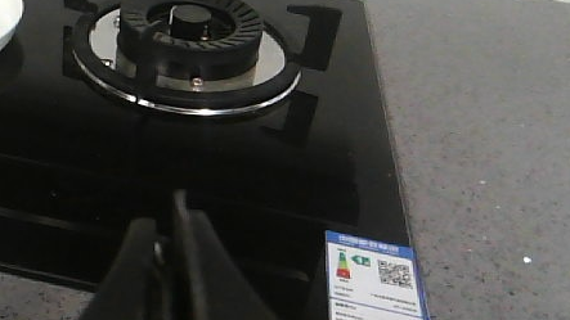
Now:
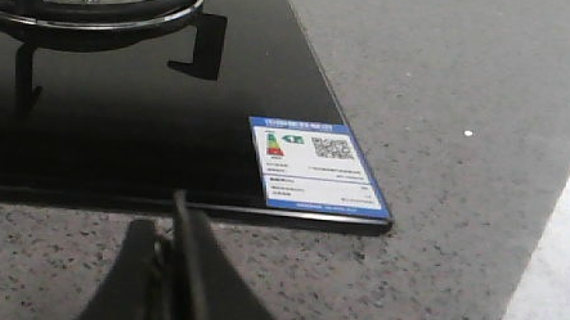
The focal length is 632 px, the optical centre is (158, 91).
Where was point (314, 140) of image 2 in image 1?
[380, 263]
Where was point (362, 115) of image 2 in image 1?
[429, 229]
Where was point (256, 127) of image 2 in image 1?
[330, 244]
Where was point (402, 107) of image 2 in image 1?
[469, 223]
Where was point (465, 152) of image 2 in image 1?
[518, 282]
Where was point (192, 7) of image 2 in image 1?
[286, 91]
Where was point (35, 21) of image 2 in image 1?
[149, 103]
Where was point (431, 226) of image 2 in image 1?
out of view
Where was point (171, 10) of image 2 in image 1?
[267, 97]
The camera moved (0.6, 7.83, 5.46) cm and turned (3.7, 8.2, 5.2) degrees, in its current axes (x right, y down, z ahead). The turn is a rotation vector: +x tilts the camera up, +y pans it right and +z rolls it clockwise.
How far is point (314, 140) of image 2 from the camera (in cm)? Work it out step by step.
Match in image 1: (380, 263)
Lens distortion: small
Without the rotation = (380, 263) rotated by (-3.7, -8.2, -5.2) degrees = (302, 283)
Disparity in y = 283 - 140 = 143 px
Pixels from centre = 283 - 91 = 192 px
Depth = (focal length * move down - pixels from centre * move ahead) / disparity = (632 * 7.83 - 192 * 5.46) / 143 = (4948.56 - 1048.32) / 143 = 3900.24 / 143 = 27.3 cm
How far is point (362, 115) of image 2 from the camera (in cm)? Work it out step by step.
Match in image 1: (429, 229)
Lens distortion: small
Without the rotation = (429, 229) rotated by (-3.7, -8.2, -5.2) degrees = (343, 244)
Disparity in y = 244 - 115 = 129 px
Pixels from centre = 244 - 91 = 153 px
Depth = (focal length * move down - pixels from centre * move ahead) / disparity = (632 * 7.83 - 153 * 5.46) / 129 = (4948.56 - 835.38) / 129 = 4113.18 / 129 = 31.9 cm
